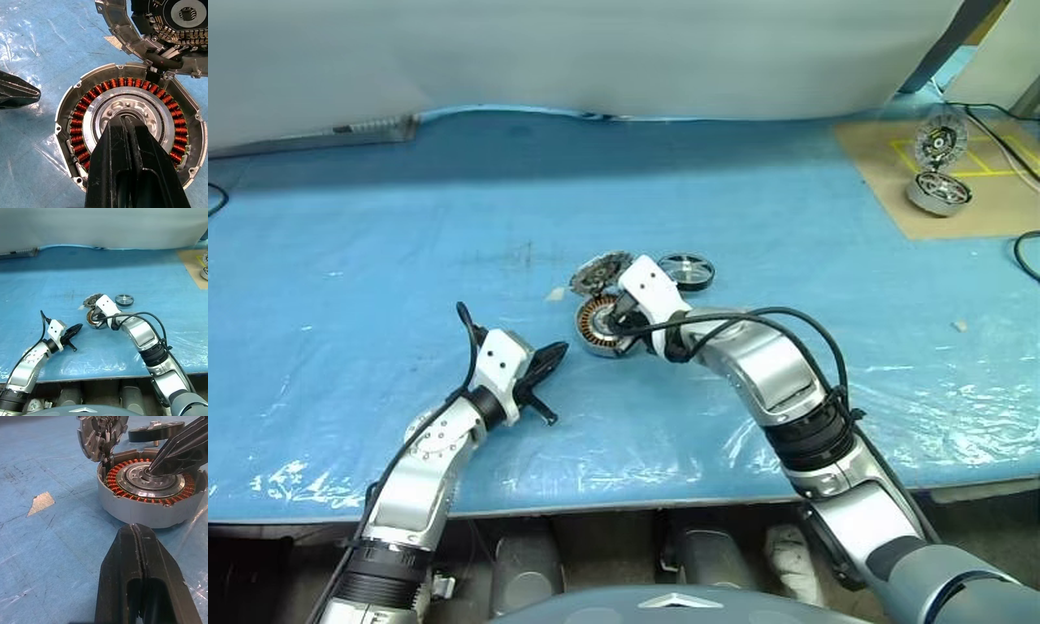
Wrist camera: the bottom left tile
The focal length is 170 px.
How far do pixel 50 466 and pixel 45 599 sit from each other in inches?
6.91

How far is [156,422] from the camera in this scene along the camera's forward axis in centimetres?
25.1

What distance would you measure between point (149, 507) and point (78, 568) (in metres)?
0.066

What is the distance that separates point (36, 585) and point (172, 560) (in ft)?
0.285

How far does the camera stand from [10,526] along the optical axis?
15.2cm

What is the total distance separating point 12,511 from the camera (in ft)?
0.548

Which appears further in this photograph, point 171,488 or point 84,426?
point 171,488

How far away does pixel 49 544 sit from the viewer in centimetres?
13.5

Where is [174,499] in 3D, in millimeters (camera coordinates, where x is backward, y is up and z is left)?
(-129, 16, -55)

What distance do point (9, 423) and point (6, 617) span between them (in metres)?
0.406

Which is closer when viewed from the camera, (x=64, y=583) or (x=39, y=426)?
(x=64, y=583)

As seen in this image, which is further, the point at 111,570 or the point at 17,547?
the point at 17,547

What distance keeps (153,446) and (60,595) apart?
246 millimetres

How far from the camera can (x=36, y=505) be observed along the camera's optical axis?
17.1 cm

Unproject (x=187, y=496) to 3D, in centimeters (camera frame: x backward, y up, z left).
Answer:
(-13.3, 1.9, -6.7)

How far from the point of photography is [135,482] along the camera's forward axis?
0.140 m

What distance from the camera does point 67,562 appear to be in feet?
0.402

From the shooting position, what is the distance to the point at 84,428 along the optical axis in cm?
11.5

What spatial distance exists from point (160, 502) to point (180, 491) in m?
0.024

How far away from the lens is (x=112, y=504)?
0.134 m

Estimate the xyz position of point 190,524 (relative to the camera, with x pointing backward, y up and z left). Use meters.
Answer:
(-0.143, -0.004, -0.074)

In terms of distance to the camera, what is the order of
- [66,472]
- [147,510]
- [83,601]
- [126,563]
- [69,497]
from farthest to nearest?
[66,472], [69,497], [147,510], [83,601], [126,563]

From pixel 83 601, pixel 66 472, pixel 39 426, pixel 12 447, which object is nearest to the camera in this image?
pixel 83 601
